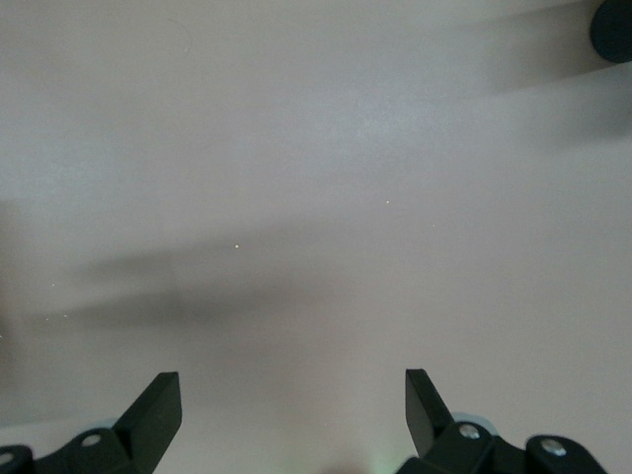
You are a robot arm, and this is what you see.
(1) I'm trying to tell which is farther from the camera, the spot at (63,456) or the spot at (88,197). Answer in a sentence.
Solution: Comparing how far the spot at (63,456) and the spot at (88,197) are from the camera, the farther is the spot at (88,197).
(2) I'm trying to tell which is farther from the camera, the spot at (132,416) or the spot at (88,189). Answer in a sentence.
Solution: Comparing how far the spot at (132,416) and the spot at (88,189) are from the camera, the farther is the spot at (88,189).
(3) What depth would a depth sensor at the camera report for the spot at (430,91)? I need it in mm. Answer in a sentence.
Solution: In this image, the depth of the spot at (430,91) is roughly 551 millimeters.
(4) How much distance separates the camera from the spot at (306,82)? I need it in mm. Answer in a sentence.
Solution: In this image, the depth of the spot at (306,82) is roughly 551 millimeters.
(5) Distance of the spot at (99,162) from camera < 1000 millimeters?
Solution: Yes
